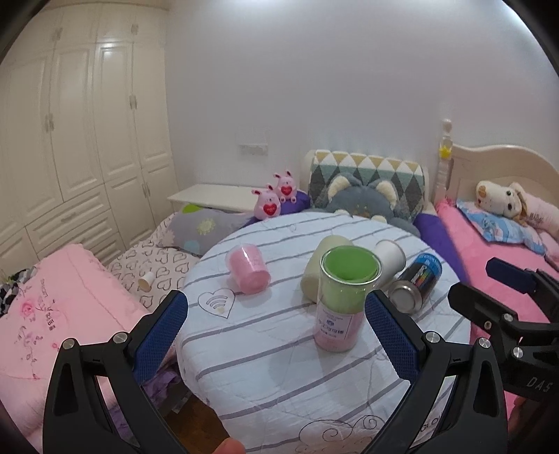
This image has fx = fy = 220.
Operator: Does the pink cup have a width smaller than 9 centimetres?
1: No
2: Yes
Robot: 2
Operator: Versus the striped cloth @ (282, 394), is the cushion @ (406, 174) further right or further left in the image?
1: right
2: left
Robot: 1
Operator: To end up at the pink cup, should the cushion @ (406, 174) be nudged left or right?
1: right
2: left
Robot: 2
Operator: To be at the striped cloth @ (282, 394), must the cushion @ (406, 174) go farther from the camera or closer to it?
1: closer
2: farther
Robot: 1
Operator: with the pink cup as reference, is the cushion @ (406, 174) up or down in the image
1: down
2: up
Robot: 2
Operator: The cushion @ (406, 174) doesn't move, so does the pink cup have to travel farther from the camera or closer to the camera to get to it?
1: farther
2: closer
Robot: 1
